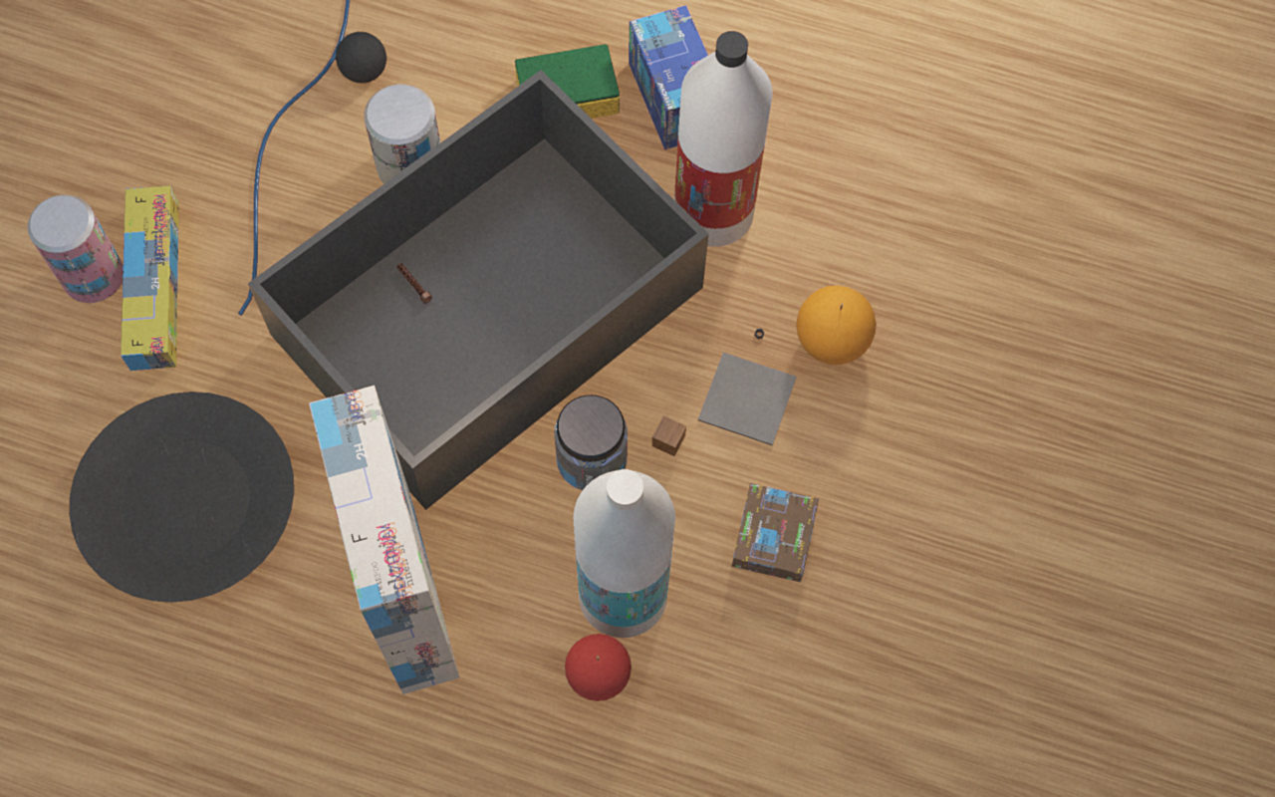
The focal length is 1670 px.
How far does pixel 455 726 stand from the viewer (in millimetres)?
1605

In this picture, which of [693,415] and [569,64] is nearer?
[693,415]

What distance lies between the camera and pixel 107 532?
1.666 metres

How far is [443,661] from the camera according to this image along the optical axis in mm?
1552

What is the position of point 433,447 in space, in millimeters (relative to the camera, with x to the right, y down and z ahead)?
(-193, 47, 1588)

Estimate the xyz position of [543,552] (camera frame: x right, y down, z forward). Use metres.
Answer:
(-0.094, 0.154, 1.674)

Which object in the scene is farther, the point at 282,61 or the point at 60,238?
the point at 282,61

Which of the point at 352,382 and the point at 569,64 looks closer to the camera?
the point at 352,382

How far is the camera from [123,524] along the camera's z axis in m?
1.675

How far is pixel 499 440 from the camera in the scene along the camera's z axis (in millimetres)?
1693

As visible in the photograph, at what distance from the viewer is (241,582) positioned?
1.658m

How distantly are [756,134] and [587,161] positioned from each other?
24.2cm

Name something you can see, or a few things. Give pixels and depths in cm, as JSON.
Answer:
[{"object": "bottle", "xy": [722, 139], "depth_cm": 161.4}]

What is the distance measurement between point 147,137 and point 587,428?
24.86 inches

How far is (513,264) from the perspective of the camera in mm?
1797

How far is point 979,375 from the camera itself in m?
1.757

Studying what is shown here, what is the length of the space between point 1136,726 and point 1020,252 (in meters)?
0.519

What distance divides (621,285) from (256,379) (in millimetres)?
395
